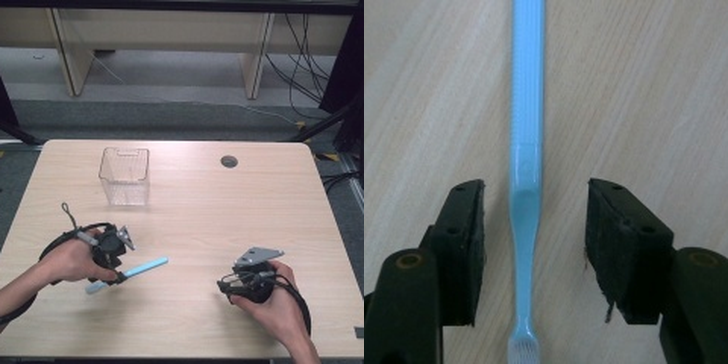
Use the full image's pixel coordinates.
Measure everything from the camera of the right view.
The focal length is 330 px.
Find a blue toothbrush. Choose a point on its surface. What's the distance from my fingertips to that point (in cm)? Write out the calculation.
Where the fingertips would meet: at (539, 200), depth ≈ 11.2 cm
Blue toothbrush: at (525, 175), depth ≈ 12.9 cm
Forward = object depth − fingertip depth = 12.9 − 11.2 = 1.7 cm
Right of the fingertips ≈ -0.4 cm
Down from the fingertips ≈ -0.9 cm
Distance = √(forward² + right² + down²) = √(1.7² + (-0.4)² + (-0.9)²) = 2.0 cm
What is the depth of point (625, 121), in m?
0.131
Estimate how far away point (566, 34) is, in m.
0.131
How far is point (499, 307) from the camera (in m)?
0.131
